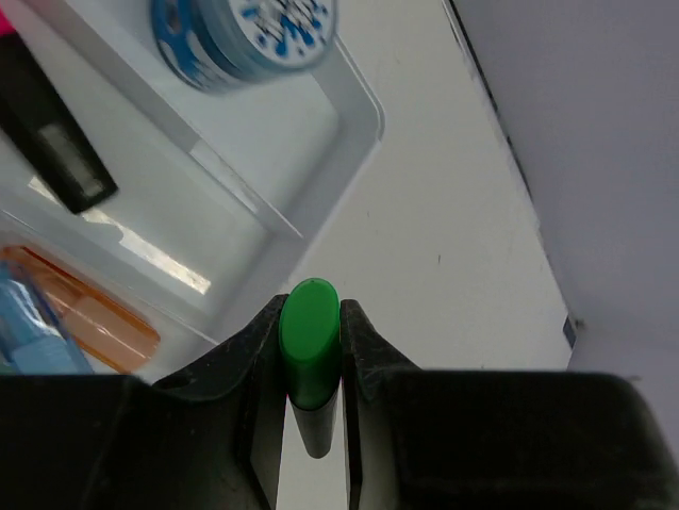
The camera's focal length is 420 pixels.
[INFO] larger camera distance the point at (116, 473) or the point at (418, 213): the point at (418, 213)
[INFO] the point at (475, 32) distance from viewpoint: 430mm
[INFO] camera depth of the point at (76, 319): 191mm
